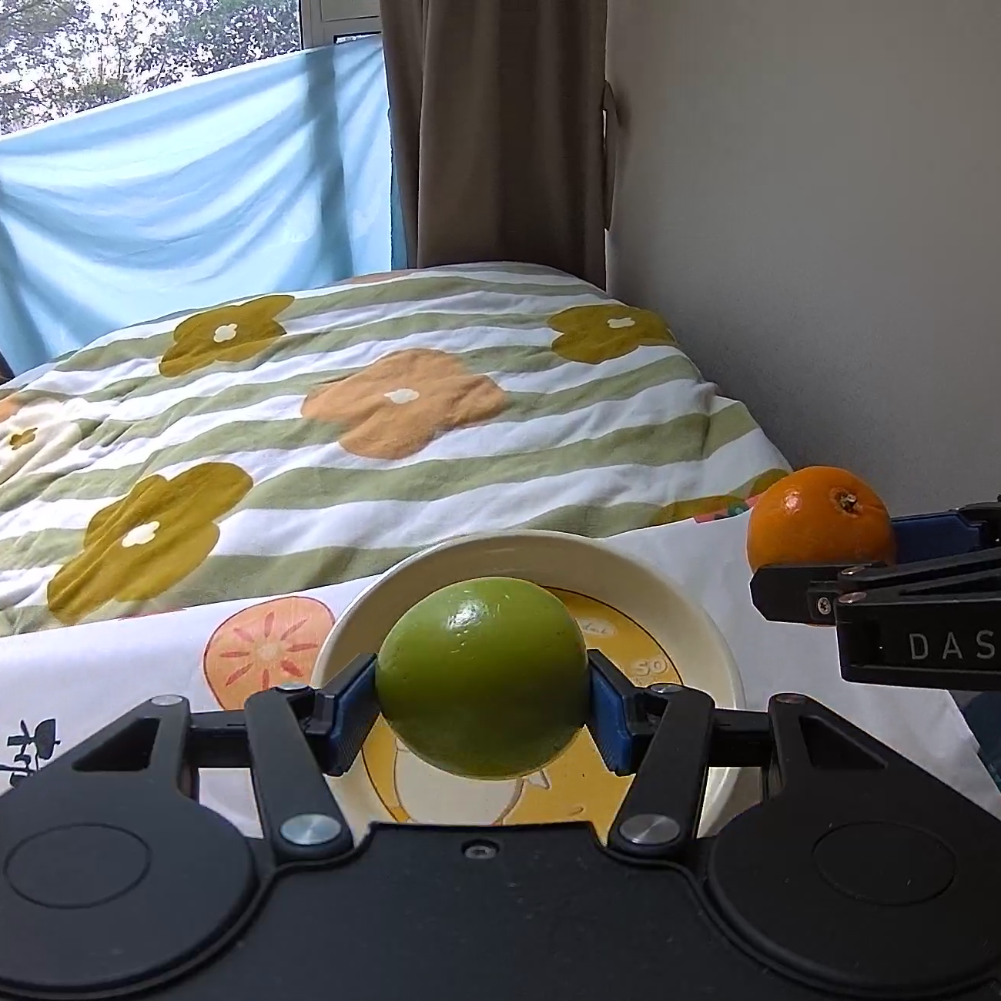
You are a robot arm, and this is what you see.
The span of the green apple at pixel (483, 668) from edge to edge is 4.8 centimeters.
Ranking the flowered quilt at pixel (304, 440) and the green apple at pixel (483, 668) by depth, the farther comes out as the flowered quilt.
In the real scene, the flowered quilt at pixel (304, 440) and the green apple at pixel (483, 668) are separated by 69.5 centimeters, point to point.
